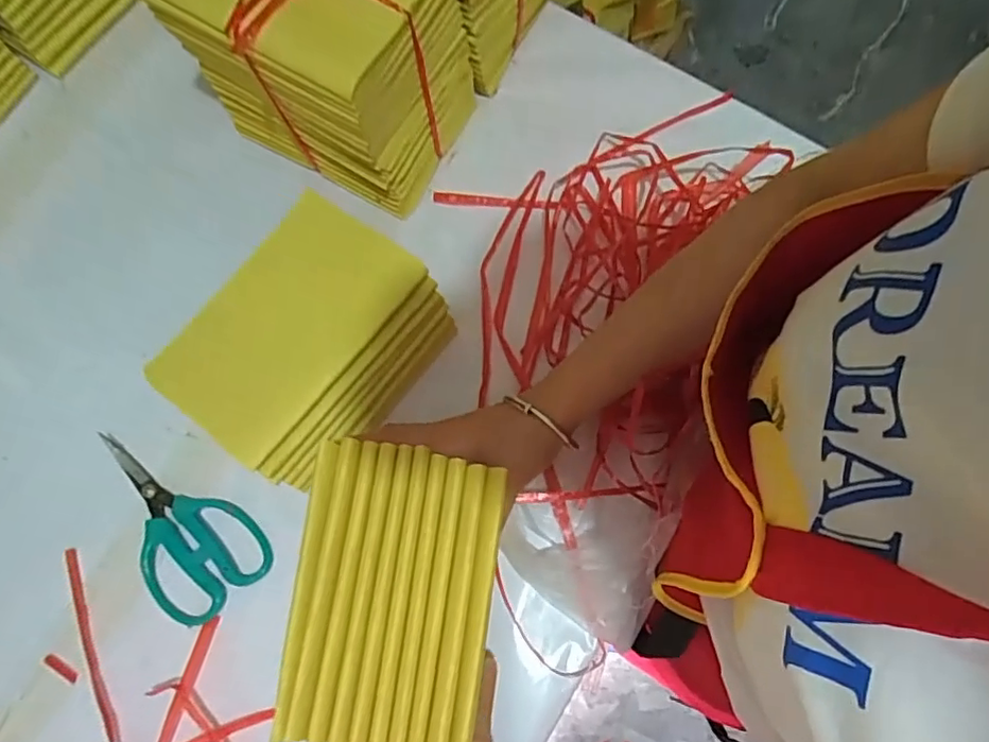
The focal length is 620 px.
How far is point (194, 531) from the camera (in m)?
0.44
